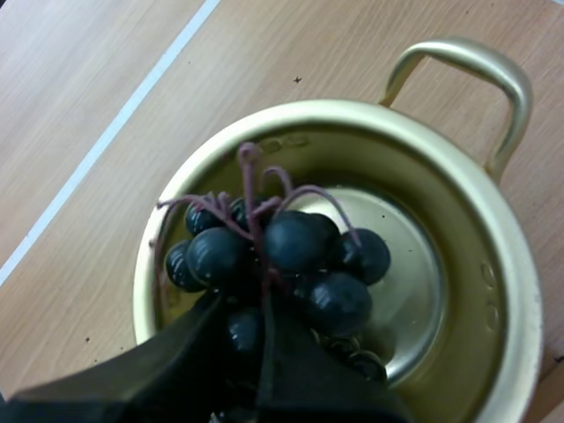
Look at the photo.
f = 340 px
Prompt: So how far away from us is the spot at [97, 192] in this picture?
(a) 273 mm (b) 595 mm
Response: a

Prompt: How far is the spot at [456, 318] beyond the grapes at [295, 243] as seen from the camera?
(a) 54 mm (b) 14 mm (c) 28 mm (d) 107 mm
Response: a

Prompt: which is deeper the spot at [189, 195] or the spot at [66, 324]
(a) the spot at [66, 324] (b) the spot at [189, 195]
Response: a

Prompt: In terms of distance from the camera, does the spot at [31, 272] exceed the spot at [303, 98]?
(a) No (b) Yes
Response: b

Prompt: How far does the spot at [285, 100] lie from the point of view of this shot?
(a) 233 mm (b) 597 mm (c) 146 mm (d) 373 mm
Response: a

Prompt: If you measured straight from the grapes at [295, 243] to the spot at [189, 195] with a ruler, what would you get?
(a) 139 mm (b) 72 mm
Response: b

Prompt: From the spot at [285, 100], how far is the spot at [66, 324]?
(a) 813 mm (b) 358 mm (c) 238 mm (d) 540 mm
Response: c

